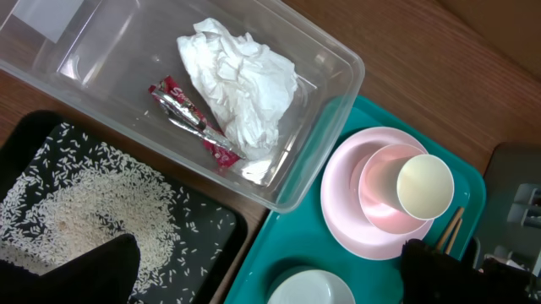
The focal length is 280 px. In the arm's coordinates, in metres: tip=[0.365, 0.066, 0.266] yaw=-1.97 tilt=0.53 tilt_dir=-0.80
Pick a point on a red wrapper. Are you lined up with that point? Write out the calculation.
Red wrapper: at (226, 157)
Going straight down, the gripper lands at: (230, 191)
Offset right in the picture ~ 0.000 m
Offset up in the picture ~ 0.035 m
Picture right, in the arm's axes = (cos(yaw), sin(yaw)) = (cos(-1.97), sin(-1.97)) = (-0.389, -0.921)
Picture up, in the arm's axes = (-sin(yaw), cos(yaw)) = (0.921, -0.389)
Move = offset right * picture right + offset up * picture up = 0.000 * (-0.389, -0.921) + 0.035 * (0.921, -0.389) = (0.032, -0.014) m
Target = tip + move = (0.365, 0.066) + (0.032, -0.014) = (0.397, 0.052) m
Length of the move = sqrt(0.032**2 + (-0.014)**2) = 0.035 m
Lined up (within 0.02 m)? 0.035 >= 0.02, so no
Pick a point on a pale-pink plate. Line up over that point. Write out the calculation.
Pale-pink plate: at (373, 244)
Going straight down, the gripper lands at: (230, 191)
Offset right in the picture ~ 0.212 m
Offset up in the picture ~ -0.088 m
Picture right, in the arm's axes = (cos(yaw), sin(yaw)) = (cos(-1.97), sin(-1.97)) = (-0.389, -0.921)
Picture up, in the arm's axes = (-sin(yaw), cos(yaw)) = (0.921, -0.389)
Move = offset right * picture right + offset up * picture up = 0.212 * (-0.389, -0.921) + (-0.088) * (0.921, -0.389) = (-0.164, -0.161) m
Target = tip + move = (0.365, 0.066) + (-0.164, -0.161) = (0.201, -0.095) m
Length of the move = sqrt((-0.164)**2 + (-0.161)**2) = 0.230 m
Lined up before the move (within 0.02 m)? 0.230 >= 0.02, so no
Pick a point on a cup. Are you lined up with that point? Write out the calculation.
Cup: at (410, 182)
Going straight down, the gripper lands at: (230, 191)
Offset right in the picture ~ 0.213 m
Offset up in the picture ~ 0.007 m
Picture right, in the arm's axes = (cos(yaw), sin(yaw)) = (cos(-1.97), sin(-1.97)) = (-0.389, -0.921)
Picture up, in the arm's axes = (-sin(yaw), cos(yaw)) = (0.921, -0.389)
Move = offset right * picture right + offset up * picture up = 0.213 * (-0.389, -0.921) + 0.007 * (0.921, -0.389) = (-0.076, -0.199) m
Target = tip + move = (0.365, 0.066) + (-0.076, -0.199) = (0.289, -0.133) m
Length of the move = sqrt((-0.076)**2 + (-0.199)**2) = 0.213 m
Lined up (within 0.02 m)? 0.213 >= 0.02, so no
